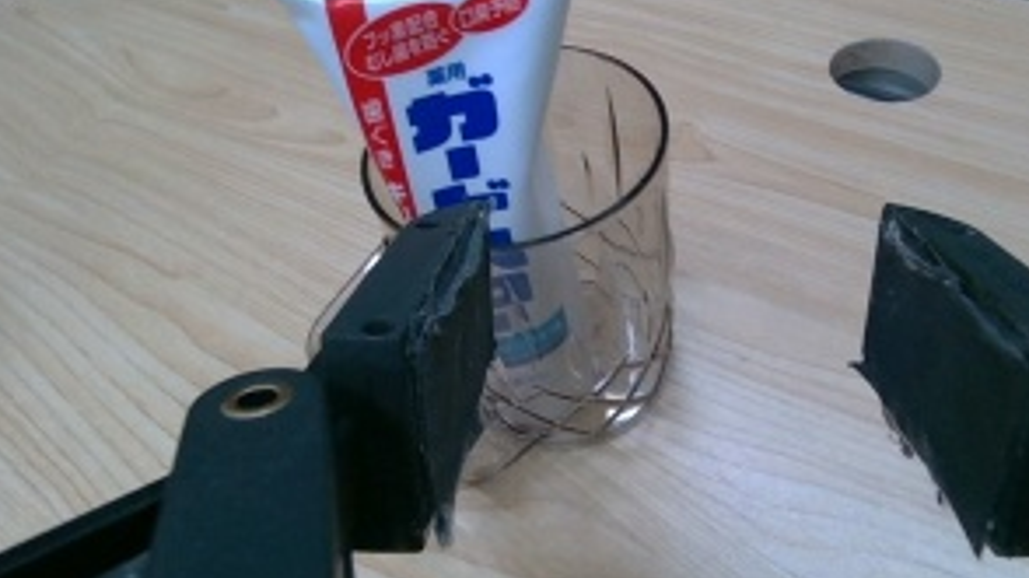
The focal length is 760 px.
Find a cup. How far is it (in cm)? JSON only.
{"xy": [572, 397], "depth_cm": 21.9}
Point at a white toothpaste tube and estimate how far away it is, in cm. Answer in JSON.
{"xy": [432, 15], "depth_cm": 14.6}
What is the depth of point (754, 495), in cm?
22.4
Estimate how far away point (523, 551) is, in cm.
22.0
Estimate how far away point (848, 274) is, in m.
0.274
